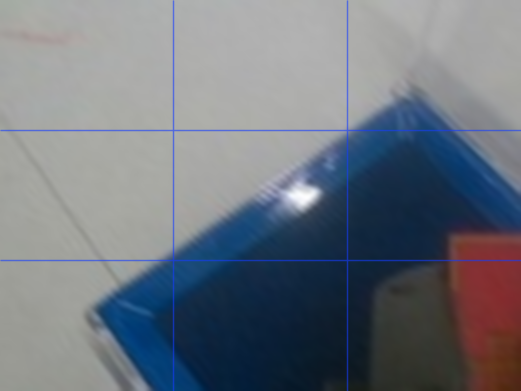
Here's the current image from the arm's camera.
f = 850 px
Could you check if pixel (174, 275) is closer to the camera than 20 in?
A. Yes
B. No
A. Yes
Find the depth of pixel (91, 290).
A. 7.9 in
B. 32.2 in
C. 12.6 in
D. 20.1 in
A. 7.9 in
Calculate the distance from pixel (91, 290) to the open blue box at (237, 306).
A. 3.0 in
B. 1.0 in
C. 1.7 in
C. 1.7 in
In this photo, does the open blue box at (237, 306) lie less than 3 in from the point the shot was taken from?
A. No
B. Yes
A. No
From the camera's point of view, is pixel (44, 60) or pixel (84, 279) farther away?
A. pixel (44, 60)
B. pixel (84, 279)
A. pixel (44, 60)
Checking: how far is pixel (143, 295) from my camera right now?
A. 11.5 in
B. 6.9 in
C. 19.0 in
B. 6.9 in
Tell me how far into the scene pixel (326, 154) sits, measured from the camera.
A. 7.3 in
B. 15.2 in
A. 7.3 in
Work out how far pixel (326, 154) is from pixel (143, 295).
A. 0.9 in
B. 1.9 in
B. 1.9 in
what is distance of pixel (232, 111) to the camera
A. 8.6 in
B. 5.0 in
A. 8.6 in
